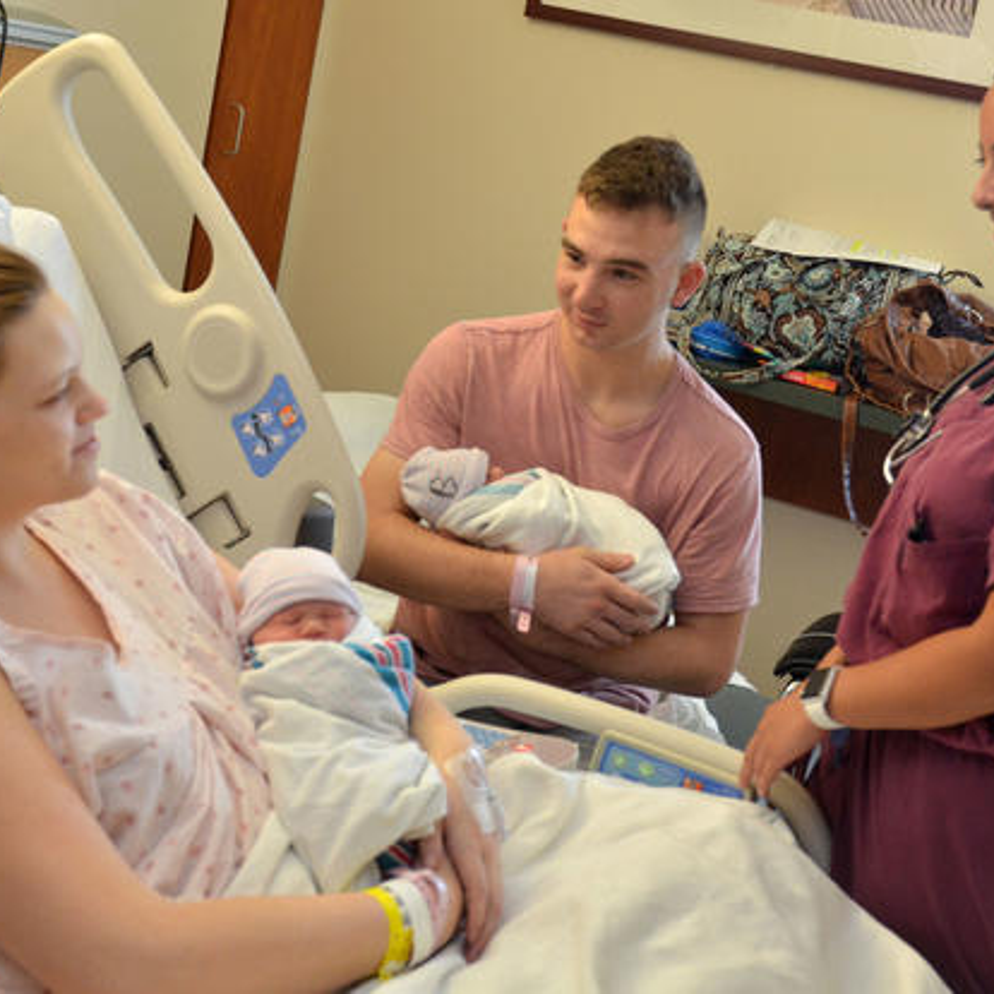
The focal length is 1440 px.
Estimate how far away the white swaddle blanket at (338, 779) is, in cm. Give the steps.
Opposite edges: (338, 642), (338, 891)
Real size ≈ 24.5 cm
Size in pixels = 891 - 642 = 249 px
Depth = focal length · real size / size in pixels = 1440 · 24.5 / 249 = 141.7 cm
